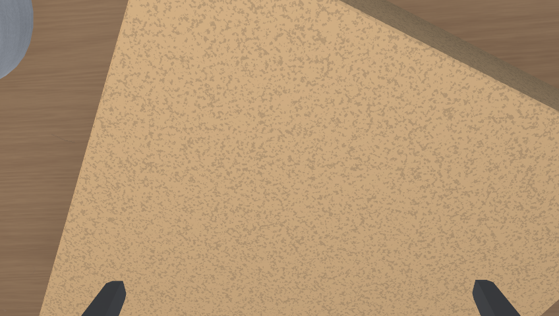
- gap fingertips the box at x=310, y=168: 39 mm.
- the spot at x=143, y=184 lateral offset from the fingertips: Left: 50 mm.
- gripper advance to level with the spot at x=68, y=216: 40 mm.
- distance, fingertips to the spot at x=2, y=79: 156 mm.
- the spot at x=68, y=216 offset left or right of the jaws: Left: 79 mm.
